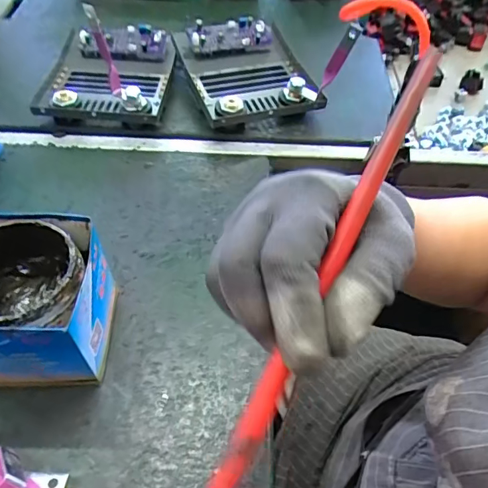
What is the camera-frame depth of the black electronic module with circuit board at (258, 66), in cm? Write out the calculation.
Edges: (197, 18), (240, 126)
Actual size parallel to the image plane ≈ 15.0 cm
Size in the image = √((240 - 197)² + (126 - 18)²) = 116 px
Focal length ≈ 460 px
Depth = focal length × actual size / size in the image = 460 × 15.0 / 116 = 59.5 cm
